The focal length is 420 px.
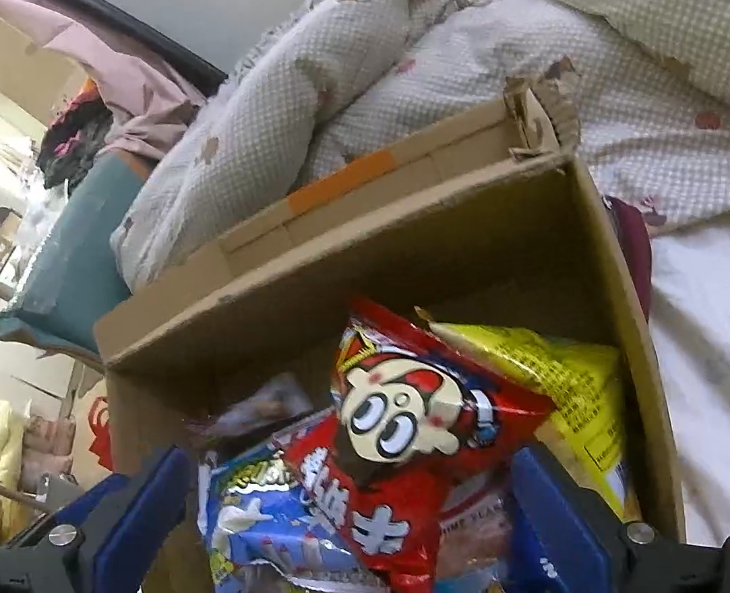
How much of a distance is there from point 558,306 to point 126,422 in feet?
0.89

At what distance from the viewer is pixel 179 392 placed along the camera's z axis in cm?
27.4

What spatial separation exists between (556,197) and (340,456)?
4.85 inches

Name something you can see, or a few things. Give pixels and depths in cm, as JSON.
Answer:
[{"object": "red cartoon-face bag", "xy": [408, 457], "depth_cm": 11.5}, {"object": "yellow bag", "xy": [563, 389], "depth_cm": 12.6}, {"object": "open cardboard box", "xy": [341, 282], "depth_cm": 19.0}, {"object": "blue chip bag", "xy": [260, 524], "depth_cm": 16.7}]

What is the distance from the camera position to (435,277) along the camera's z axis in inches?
8.11

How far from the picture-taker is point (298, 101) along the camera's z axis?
1.229 ft

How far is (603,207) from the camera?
117 mm

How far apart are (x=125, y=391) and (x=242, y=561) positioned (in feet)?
0.46

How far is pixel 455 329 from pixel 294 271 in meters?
0.07

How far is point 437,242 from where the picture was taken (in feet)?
0.56

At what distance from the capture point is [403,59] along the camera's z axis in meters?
0.40

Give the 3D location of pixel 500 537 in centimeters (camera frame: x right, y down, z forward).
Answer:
(6.1, 10.5, 15.4)

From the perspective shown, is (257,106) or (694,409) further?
(257,106)

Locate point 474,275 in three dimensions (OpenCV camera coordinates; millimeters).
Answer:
(57, -12, 212)

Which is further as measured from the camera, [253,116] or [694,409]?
[253,116]

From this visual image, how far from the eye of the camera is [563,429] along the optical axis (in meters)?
0.12

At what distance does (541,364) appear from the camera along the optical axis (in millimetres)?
132

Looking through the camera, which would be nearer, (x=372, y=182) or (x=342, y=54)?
(x=372, y=182)
